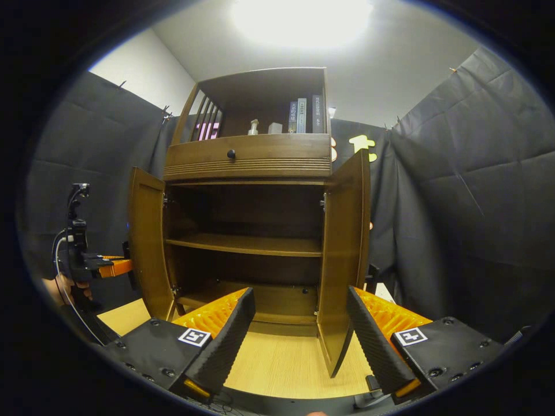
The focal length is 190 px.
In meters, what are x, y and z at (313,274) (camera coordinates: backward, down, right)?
(-0.846, 0.374, 0.169)

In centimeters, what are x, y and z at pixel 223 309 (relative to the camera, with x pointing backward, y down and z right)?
(-10.3, 7.6, -3.9)

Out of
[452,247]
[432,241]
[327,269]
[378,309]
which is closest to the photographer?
[378,309]

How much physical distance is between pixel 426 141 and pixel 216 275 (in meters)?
1.40

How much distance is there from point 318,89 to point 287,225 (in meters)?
0.73

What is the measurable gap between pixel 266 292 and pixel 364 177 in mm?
749

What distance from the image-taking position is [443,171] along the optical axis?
1.869ft

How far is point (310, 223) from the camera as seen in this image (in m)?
0.84

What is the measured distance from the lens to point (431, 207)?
672 mm

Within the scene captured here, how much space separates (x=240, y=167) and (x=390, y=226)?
3.379ft

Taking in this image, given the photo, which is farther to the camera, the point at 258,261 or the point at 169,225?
the point at 258,261

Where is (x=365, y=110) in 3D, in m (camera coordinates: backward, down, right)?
(-1.271, -0.984, 0.726)

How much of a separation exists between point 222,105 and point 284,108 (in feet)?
1.12

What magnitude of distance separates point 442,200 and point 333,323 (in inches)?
29.85

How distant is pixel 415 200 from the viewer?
0.83 meters

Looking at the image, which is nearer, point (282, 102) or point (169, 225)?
point (169, 225)

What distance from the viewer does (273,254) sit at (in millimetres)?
502

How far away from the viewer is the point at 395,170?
1.08m

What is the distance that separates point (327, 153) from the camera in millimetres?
487

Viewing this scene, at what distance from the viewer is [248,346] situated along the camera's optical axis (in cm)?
45.0

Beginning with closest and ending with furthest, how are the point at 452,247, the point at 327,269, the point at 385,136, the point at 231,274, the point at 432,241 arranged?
the point at 327,269 < the point at 452,247 < the point at 432,241 < the point at 231,274 < the point at 385,136

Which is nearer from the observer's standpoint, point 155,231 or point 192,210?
point 155,231

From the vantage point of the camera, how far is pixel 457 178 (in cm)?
47.9
